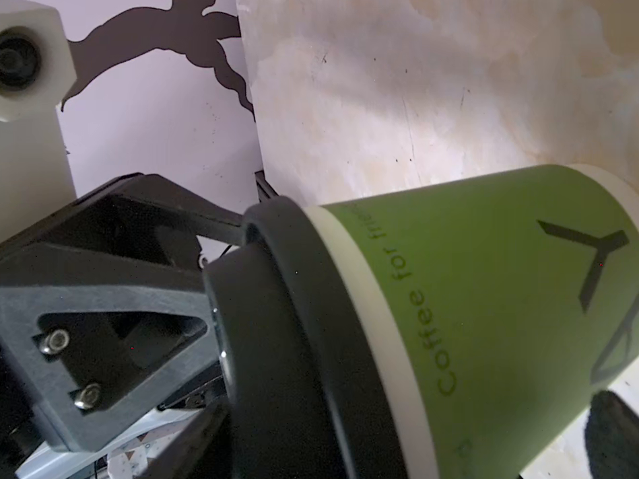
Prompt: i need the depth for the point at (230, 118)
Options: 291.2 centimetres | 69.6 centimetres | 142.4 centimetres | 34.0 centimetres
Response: 69.6 centimetres

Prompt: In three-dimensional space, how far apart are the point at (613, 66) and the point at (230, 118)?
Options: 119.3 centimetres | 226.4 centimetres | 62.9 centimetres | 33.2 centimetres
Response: 62.9 centimetres

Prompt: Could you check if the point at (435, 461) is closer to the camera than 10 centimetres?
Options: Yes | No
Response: Yes

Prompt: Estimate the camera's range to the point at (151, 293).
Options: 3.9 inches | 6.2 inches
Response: 6.2 inches

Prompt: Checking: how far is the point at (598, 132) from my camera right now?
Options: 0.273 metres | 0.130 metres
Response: 0.130 metres

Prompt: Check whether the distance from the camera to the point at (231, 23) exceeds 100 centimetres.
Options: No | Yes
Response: No

